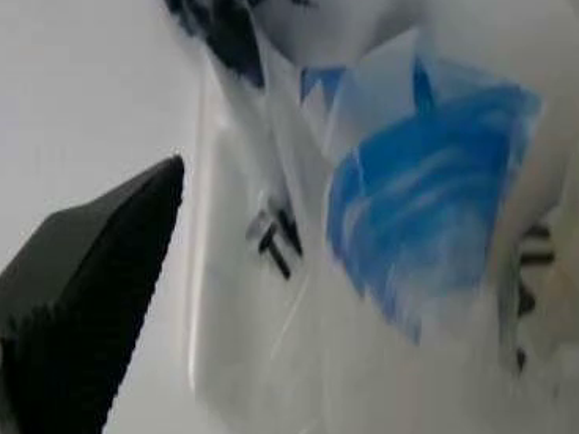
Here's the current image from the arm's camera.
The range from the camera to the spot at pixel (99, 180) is 30 cm.
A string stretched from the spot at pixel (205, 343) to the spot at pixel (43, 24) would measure 16 cm.
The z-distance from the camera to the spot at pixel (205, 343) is 30 cm.
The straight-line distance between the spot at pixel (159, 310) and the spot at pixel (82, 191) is 7 cm.
